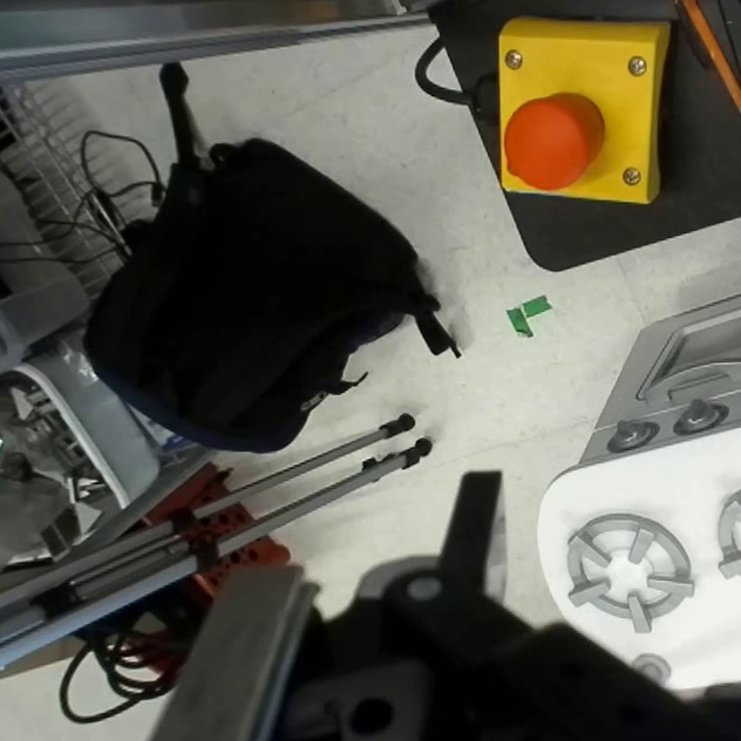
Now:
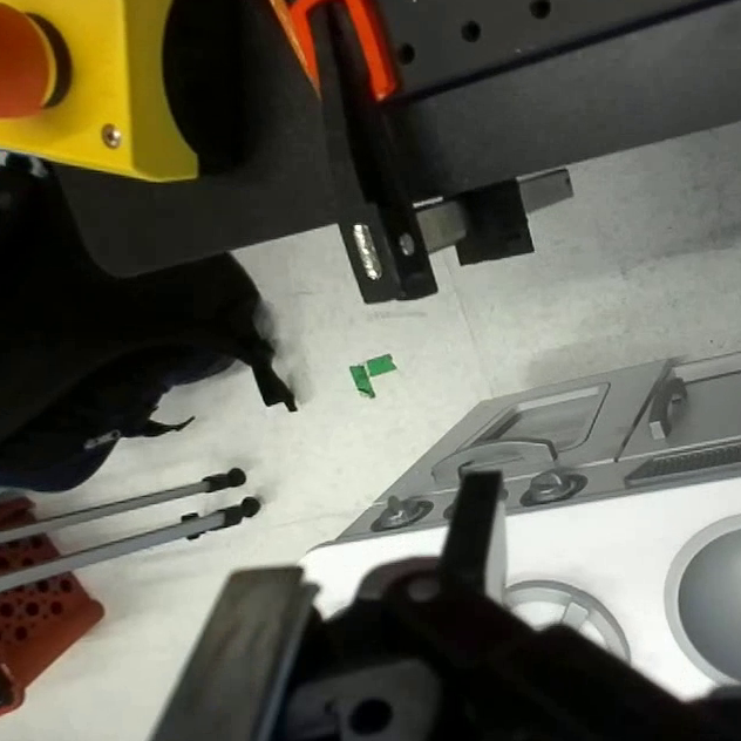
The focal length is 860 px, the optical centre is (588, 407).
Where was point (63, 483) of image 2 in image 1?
[282, 443]
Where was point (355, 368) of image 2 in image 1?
[512, 311]
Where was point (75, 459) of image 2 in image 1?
[291, 421]
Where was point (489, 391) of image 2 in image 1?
[641, 318]
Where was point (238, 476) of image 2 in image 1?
[409, 421]
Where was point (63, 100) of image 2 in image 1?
[598, 155]
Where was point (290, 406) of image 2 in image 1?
[455, 352]
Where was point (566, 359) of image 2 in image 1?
[713, 282]
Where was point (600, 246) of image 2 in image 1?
out of view
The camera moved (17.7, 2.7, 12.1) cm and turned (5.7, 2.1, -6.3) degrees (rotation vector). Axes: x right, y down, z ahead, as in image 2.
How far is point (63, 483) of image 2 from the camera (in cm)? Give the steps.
Match in image 1: (282, 443)
Lens distortion: small
Without the rotation = (282, 443) rotated by (-5.7, -2.1, 6.3) degrees = (237, 494)
Disparity in x = 237 - 63 = 174 px
Pixels from centre = 237 - 588 = -351 px
Depth = (focal length · move right - pixels from centre · move ahead) / disparity = (860 · 17.7 - (-351) · 12.1) / 174 = (15222 - (-4247.1)) / 174 = 19469.1 / 174 = 111.9 cm
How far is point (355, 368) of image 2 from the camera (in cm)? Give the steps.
Match in image 1: (512, 311)
Lens distortion: small
Without the rotation = (512, 311) rotated by (-5.7, -2.1, 6.3) degrees = (487, 387)
Disparity in x = 487 - 355 = 132 px
Pixels from centre = 487 - 588 = -101 px
Depth = (focal length · move right - pixels from centre · move ahead) / disparity = (860 · 17.7 - (-101) · 12.1) / 132 = (15222 - (-1222.1)) / 132 = 16444.1 / 132 = 124.6 cm
